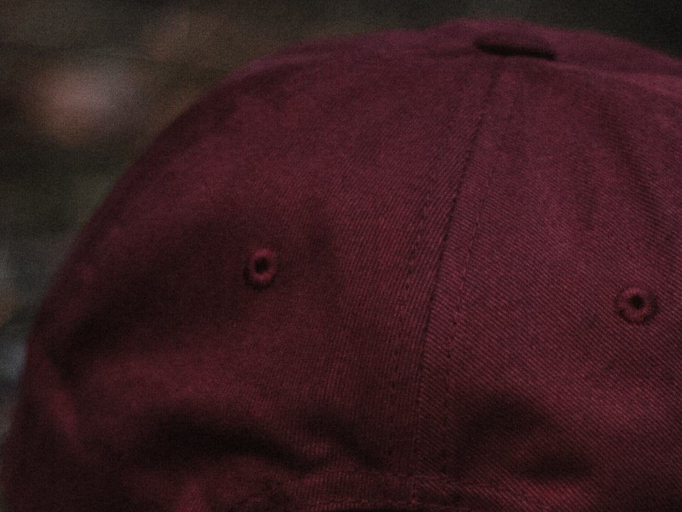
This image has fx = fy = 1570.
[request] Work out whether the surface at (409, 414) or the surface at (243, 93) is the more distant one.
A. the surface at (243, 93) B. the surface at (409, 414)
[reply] A. the surface at (243, 93)
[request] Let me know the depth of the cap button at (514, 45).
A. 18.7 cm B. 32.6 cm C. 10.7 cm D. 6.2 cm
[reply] B. 32.6 cm
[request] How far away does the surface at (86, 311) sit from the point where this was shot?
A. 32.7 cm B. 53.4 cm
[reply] A. 32.7 cm
